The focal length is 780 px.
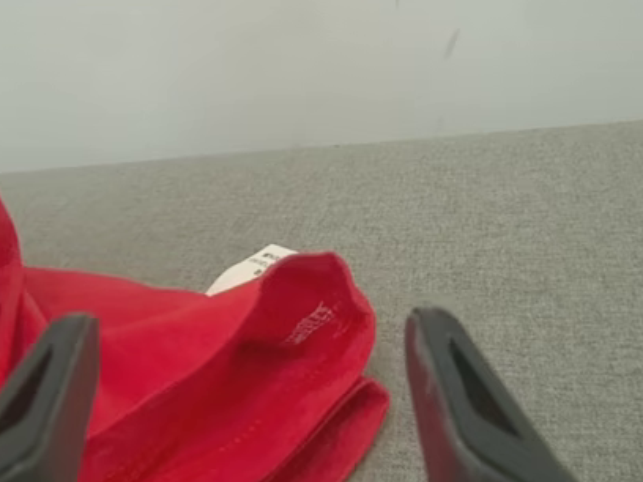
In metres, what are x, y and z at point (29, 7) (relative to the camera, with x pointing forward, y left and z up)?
(0.542, 0.208, 0.167)

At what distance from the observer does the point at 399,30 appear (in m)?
0.504

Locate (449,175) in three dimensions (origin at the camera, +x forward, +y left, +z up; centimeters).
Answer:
(33.3, -5.5, 2.8)

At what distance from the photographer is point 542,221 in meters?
0.283

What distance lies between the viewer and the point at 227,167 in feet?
1.235

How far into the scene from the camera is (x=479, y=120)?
1.721 feet

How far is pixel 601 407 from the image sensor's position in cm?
20.2

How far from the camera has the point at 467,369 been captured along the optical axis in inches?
3.78

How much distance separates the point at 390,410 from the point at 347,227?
10.3 cm

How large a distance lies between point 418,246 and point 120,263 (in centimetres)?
11.6

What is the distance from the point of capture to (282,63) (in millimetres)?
529

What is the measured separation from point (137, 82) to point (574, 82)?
29.9cm

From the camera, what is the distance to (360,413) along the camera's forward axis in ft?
0.672

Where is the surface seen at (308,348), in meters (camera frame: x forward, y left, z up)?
(0.205, 0.003, -0.029)

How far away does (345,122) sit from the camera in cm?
54.2
